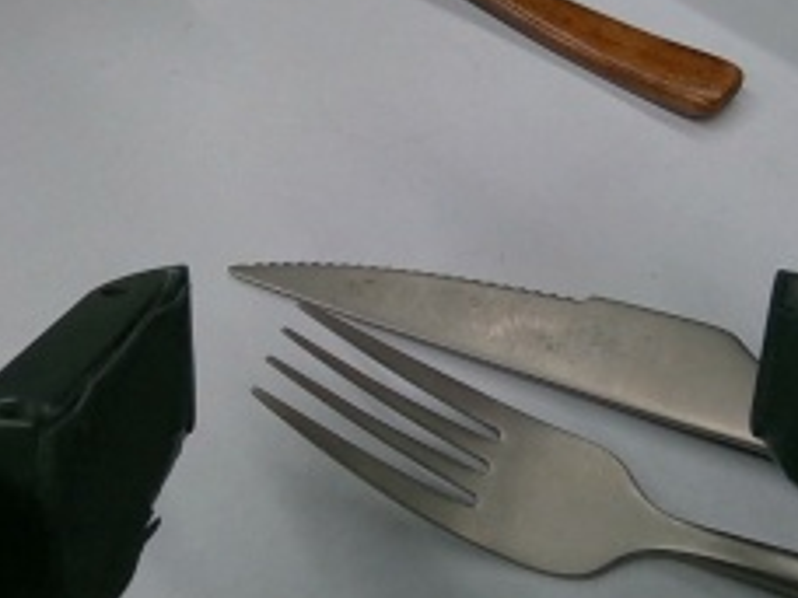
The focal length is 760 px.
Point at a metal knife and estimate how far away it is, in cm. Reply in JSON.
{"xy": [659, 365], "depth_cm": 13.2}
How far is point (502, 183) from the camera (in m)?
0.16
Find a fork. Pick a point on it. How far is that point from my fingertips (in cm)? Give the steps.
Where the fingertips would meet: pixel (458, 296), depth ≈ 11.2 cm
Fork: pixel (544, 501), depth ≈ 12.1 cm
Forward = object depth − fingertip depth = 12.1 − 11.2 = 0.9 cm
Right of the fingertips ≈ 1.4 cm
Down from the fingertips ≈ 3.3 cm
Straight-line distance = √(forward² + right² + down²) = √(0.9² + 1.4² + 3.3²) = 3.7 cm
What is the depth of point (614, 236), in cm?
15.0
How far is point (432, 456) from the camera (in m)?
0.13
